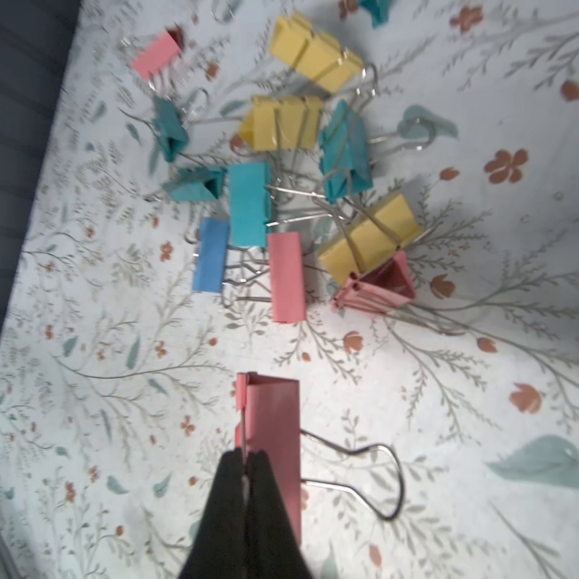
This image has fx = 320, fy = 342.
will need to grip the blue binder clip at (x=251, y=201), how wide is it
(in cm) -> 2.9 cm.
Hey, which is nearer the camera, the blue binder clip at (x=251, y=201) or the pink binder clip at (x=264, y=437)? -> The pink binder clip.
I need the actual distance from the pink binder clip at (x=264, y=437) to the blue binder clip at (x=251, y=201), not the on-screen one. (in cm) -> 14.7 cm.
